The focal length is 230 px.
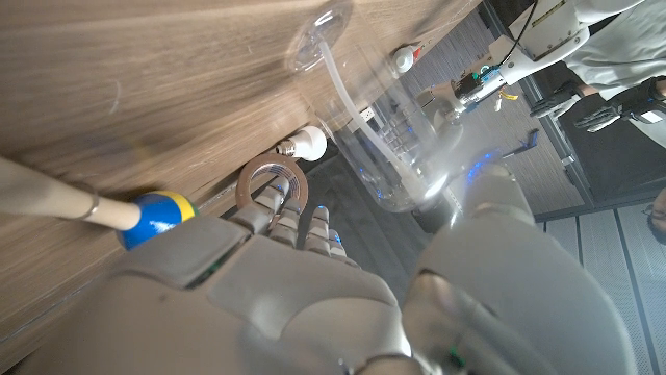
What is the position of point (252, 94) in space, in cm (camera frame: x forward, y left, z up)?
(18.4, 6.7, 7.4)

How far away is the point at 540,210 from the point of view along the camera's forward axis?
1998 mm

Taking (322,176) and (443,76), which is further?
(443,76)

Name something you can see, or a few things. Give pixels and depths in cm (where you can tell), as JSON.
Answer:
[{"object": "bottle", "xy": [386, 135]}, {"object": "wooden stick", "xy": [156, 208], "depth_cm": 17.2}]

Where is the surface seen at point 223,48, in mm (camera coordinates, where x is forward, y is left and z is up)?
(121, 59, 71)

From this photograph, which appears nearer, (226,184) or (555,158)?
(226,184)

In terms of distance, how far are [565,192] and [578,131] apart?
445 mm

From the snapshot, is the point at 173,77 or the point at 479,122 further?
the point at 479,122

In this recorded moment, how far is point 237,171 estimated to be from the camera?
36.7 cm

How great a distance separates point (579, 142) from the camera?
164.6 cm

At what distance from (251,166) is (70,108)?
26.5 cm

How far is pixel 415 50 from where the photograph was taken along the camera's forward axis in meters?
0.467

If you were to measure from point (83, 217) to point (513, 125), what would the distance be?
2276mm

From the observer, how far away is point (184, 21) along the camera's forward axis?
9.4 cm

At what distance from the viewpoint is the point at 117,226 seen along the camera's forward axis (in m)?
0.143

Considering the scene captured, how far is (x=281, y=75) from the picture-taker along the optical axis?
192mm

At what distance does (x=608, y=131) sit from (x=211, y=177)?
2.371m

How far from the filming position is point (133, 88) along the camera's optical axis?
103mm
